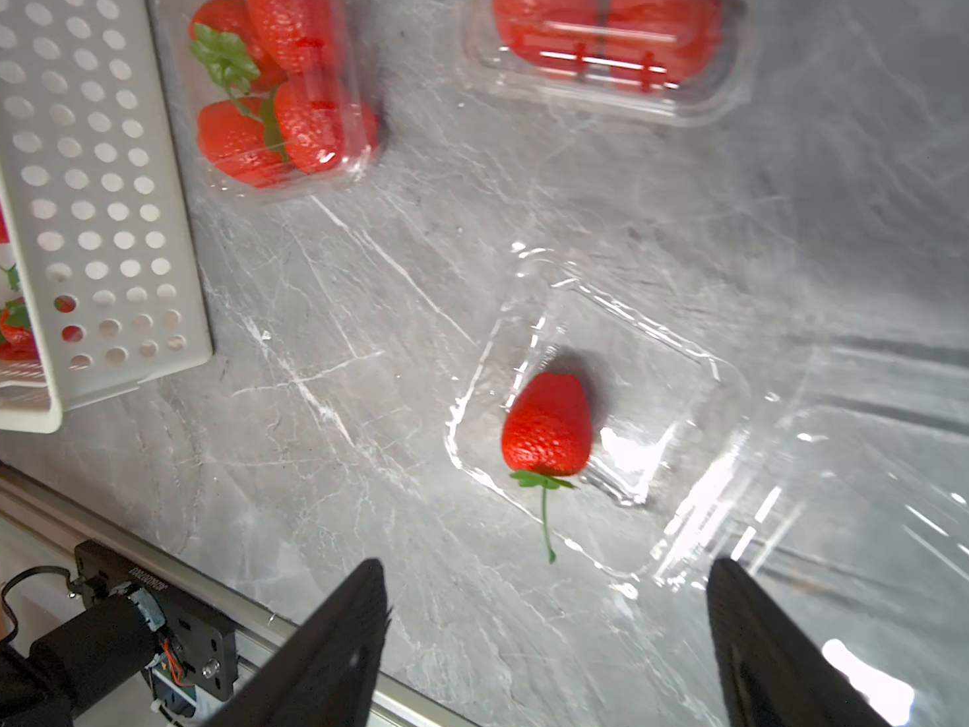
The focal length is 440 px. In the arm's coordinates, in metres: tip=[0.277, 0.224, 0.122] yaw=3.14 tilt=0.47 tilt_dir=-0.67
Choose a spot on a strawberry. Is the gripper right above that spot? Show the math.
Strawberry: pixel (545, 2)
Where the gripper would land: (643, 410)
Error right in the picture ≈ -0.031 m
Error up in the picture ≈ 0.140 m
Picture right, in the arm's axes = (cos(yaw), sin(yaw)) = (cos(3.14), sin(3.14)) = (-1.000, 0.002)
Picture up, in the arm's axes = (-sin(yaw), cos(yaw)) = (-0.002, -1.000)
Move = error right × picture right + error up × picture up = -0.031 × (-1.000, 0.002) + 0.140 × (-0.002, -1.000) = (0.031, -0.140) m
New position = tip + move = (0.277, 0.224) + (0.031, -0.140) = (0.308, 0.084) m
Distance to move = √(0.031² + (-0.140)²) = 0.143 m
Lined up (within 0.02 m)? 0.143 ≥ 0.02, so no
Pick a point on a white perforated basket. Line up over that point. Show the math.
White perforated basket: pixel (48, 123)
Where the gripper would land: (643, 410)
Error right in the picture ≈ -0.293 m
Error up in the picture ≈ 0.122 m
Picture right, in the arm's axes = (cos(yaw), sin(yaw)) = (cos(3.14), sin(3.14)) = (-1.000, 0.002)
Picture up, in the arm's axes = (-sin(yaw), cos(yaw)) = (-0.002, -1.000)
Move = error right × picture right + error up × picture up = -0.293 × (-1.000, 0.002) + 0.122 × (-0.002, -1.000) = (0.293, -0.123) m
New position = tip + move = (0.277, 0.224) + (0.293, -0.123) = (0.570, 0.101) m
Distance to move = √(0.293² + (-0.123)²) = 0.318 m
Lined up before the move (within 0.02 m)? 0.318 ≥ 0.02, so no
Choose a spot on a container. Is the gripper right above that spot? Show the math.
Container: pixel (607, 28)
Where the gripper would land: (643, 410)
Error right in the picture ≈ -0.010 m
Error up in the picture ≈ 0.130 m
Picture right, in the arm's axes = (cos(yaw), sin(yaw)) = (cos(3.14), sin(3.14)) = (-1.000, 0.002)
Picture up, in the arm's axes = (-sin(yaw), cos(yaw)) = (-0.002, -1.000)
Move = error right × picture right + error up × picture up = -0.010 × (-1.000, 0.002) + 0.130 × (-0.002, -1.000) = (0.010, -0.130) m
New position = tip + move = (0.277, 0.224) + (0.010, -0.130) = (0.287, 0.094) m
Distance to move = √(0.010² + (-0.130)²) = 0.130 m
Lined up (within 0.02 m)? 0.130 ≥ 0.02, so no
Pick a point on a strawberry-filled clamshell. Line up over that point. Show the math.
Strawberry-filled clamshell: pixel (259, 8)
Where the gripper would land: (643, 410)
Error right in the picture ≈ -0.157 m
Error up in the picture ≈ 0.156 m
Picture right, in the arm's axes = (cos(yaw), sin(yaw)) = (cos(3.14), sin(3.14)) = (-1.000, 0.002)
Picture up, in the arm's axes = (-sin(yaw), cos(yaw)) = (-0.002, -1.000)
Move = error right × picture right + error up × picture up = -0.157 × (-1.000, 0.002) + 0.156 × (-0.002, -1.000) = (0.157, -0.156) m
New position = tip + move = (0.277, 0.224) + (0.157, -0.156) = (0.434, 0.068) m
Distance to move = √(0.157² + (-0.156)²) = 0.221 m
Lined up before the move (within 0.02 m)? 0.221 ≥ 0.02, so no
